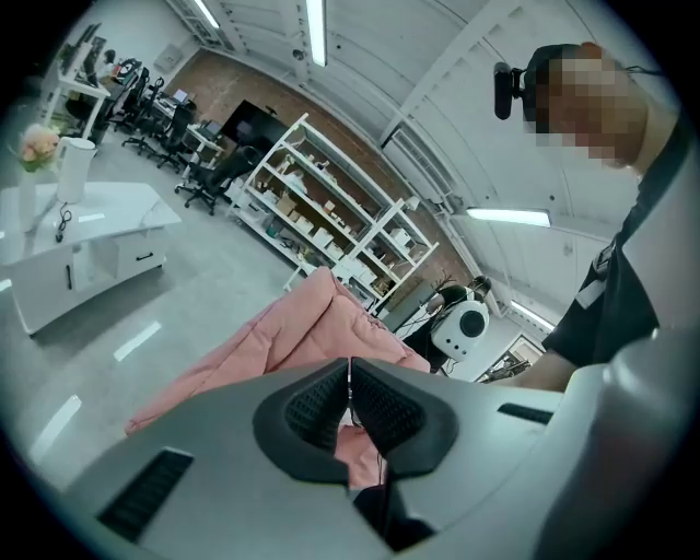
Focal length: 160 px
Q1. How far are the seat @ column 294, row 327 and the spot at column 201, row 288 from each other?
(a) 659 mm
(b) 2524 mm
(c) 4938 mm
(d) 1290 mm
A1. d

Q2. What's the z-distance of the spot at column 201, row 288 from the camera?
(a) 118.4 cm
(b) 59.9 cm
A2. a

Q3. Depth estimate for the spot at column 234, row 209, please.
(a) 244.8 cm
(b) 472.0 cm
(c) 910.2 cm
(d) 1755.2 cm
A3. a

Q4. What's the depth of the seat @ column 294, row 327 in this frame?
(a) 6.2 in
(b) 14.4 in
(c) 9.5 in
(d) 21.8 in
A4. d

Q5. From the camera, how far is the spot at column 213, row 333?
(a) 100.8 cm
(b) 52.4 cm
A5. a

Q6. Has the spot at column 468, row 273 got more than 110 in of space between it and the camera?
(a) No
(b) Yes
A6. b

